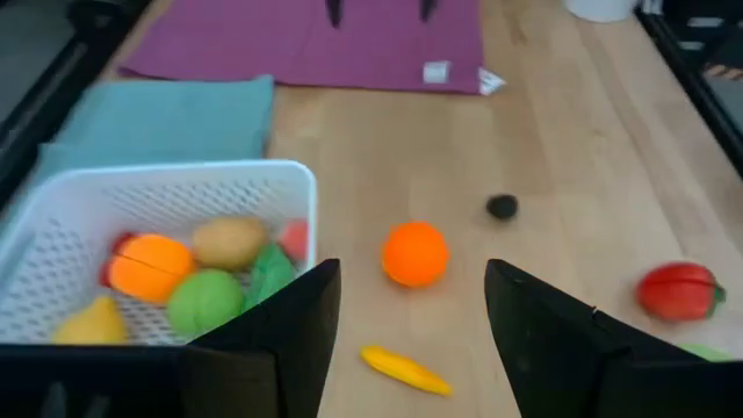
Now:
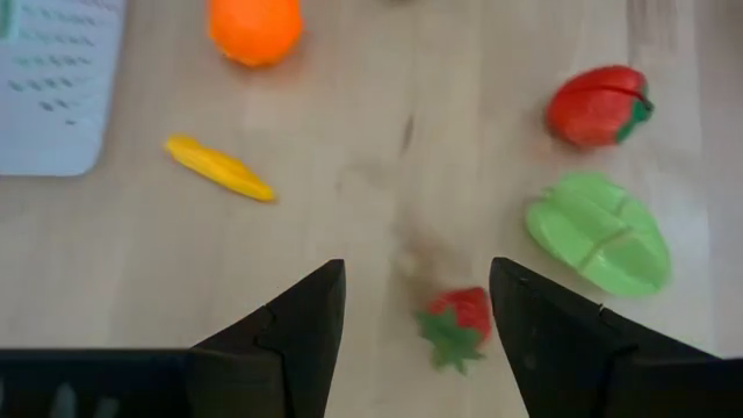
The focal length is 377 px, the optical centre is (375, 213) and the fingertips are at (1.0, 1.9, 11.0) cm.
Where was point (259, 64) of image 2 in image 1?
[420, 285]
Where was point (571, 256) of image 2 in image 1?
out of view
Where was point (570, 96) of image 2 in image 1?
[655, 286]
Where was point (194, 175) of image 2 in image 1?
[388, 379]
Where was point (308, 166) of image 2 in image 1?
[468, 361]
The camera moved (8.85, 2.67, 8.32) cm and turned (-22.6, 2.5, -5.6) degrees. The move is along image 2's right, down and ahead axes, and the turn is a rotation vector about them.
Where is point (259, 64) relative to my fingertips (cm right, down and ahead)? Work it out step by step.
Match in image 1: (420, 285)
Lens distortion: small
With the camera's turn undone = (420, 285) rotated by (22.6, -2.5, 5.6) degrees = (403, 138)
Parallax in x = 403 - 259 = 144 px
Pixels from centre = 403 - 375 = 28 px
Depth = (focal length × move right - pixels from centre × move ahead) / parallax = (377 × 8.85 - 28 × 8.32) / 144 = (3336.45 - 232.96) / 144 = 3103.49 / 144 = 21.6 cm
Right of the camera = (x - centre x) × depth / focal length = (259 - 375) × 21.6 / 377 = -6.6 cm
Down from the camera = (y - centre y) × depth / focal length = (64 - 213) × 21.6 / 377 = -8.5 cm
Offset = (right, down, depth) - fingertips = (-6.6, -8.5, 21.6) - (1.0, 1.9, 11.0) = (-7.6, -10.4, 10.6) cm
Would the fingertips close on that exact spot? no
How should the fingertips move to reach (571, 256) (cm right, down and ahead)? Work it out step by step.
Match in image 1: out of view, so can't triangulate
Depth ≈ 18.9 cm
Right of the camera = (x - centre x) × depth / focal length = (571 - 375) × 18.9 / 377 = 9.8 cm
Down from the camera = (y - centre y) × depth / focal length = (256 - 213) × 18.9 / 377 = 2.2 cm
Offset = (right, down, depth) - fingertips = (9.8, 2.2, 18.9) - (1.0, 1.9, 11.0) = (8.8, 0.3, 7.9) cm
Would the fingertips close on that exact spot? no
